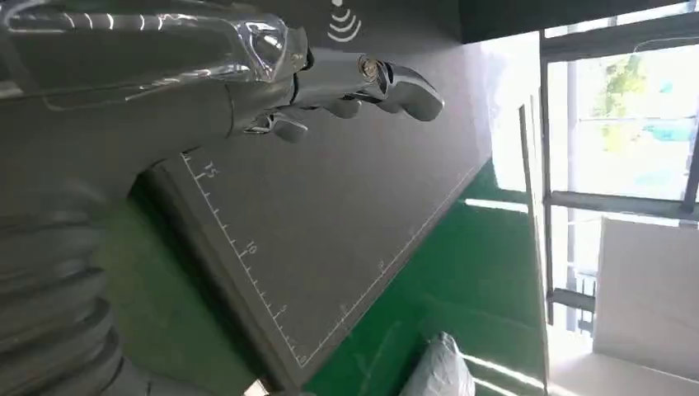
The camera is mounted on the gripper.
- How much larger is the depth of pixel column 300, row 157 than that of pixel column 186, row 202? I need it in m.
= 0.051
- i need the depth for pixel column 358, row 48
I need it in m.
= 0.242
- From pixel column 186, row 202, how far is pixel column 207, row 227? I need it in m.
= 0.016
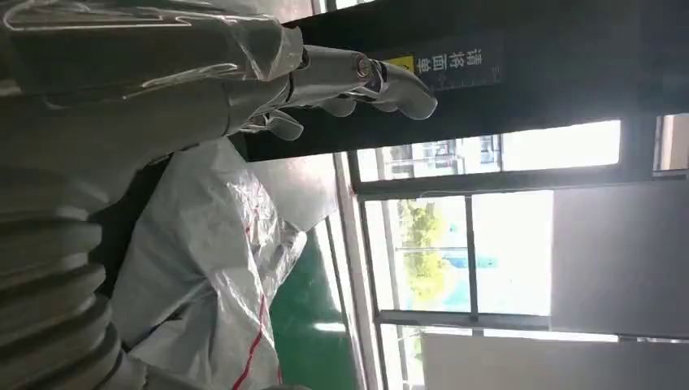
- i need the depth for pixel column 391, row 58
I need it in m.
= 0.358
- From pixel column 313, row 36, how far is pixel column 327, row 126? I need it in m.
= 0.098
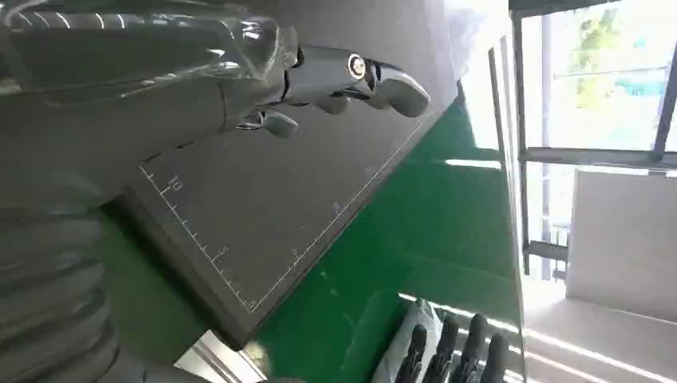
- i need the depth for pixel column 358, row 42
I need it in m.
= 0.263
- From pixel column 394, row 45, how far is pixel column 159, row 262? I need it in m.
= 0.254
